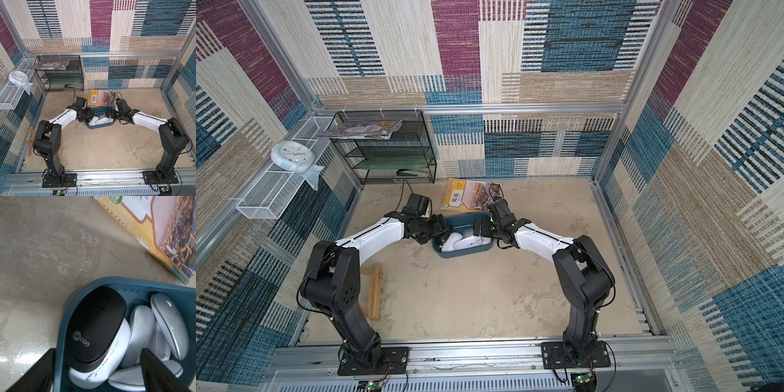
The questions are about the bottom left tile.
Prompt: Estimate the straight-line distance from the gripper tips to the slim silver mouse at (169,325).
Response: Distance is 118 millimeters.

